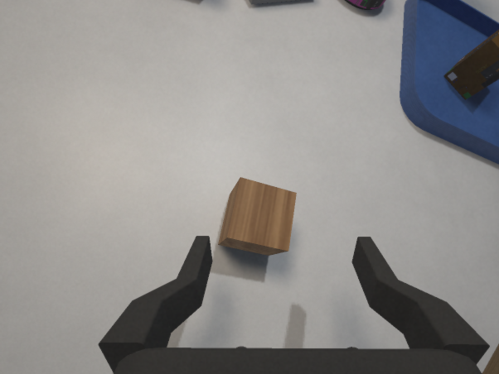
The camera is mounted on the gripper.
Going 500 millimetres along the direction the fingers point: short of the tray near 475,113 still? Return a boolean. false
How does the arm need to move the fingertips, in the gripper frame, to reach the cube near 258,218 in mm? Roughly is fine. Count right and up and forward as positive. (-14, 2, 28)
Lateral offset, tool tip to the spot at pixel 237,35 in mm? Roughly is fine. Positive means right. -38
